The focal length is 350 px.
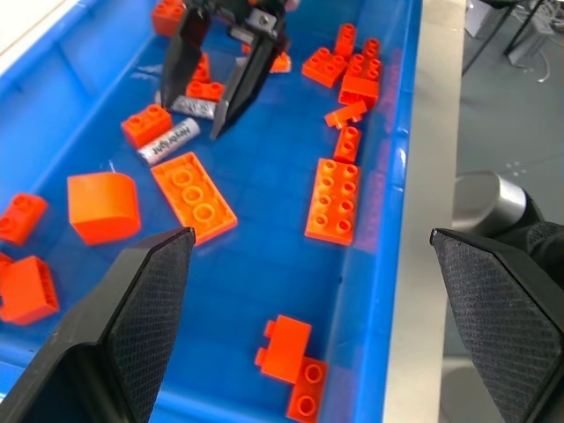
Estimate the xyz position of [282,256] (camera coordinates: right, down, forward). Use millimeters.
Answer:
(0, 27, 215)

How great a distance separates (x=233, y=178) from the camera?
0.794ft

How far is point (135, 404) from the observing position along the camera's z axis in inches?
2.48

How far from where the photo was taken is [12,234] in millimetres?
193

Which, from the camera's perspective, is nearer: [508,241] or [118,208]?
[118,208]

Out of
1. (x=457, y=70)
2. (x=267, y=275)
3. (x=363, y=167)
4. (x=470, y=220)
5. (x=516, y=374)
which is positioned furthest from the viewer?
(x=470, y=220)

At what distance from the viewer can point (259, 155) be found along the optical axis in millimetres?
254

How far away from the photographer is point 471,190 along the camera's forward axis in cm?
41.1

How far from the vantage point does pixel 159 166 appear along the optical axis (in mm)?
225

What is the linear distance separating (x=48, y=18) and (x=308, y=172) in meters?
0.284

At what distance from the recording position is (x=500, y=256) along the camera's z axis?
7.2 centimetres

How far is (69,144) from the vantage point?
0.788 ft

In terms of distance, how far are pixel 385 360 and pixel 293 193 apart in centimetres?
13.5

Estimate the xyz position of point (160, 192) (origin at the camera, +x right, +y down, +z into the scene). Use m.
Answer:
(-0.081, -0.013, 0.231)

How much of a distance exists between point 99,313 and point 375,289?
10.9 cm

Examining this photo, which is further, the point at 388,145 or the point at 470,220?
the point at 470,220

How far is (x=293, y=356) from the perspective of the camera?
0.173 m

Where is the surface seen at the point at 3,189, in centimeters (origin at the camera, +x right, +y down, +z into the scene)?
(-16.3, -1.3, 20.1)

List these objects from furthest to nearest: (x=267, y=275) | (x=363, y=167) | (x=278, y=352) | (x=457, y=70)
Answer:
(x=457, y=70)
(x=363, y=167)
(x=267, y=275)
(x=278, y=352)

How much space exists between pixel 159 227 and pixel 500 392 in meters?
0.194

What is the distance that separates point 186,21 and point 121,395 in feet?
0.826

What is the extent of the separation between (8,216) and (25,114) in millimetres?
61

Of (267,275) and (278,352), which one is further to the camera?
(267,275)
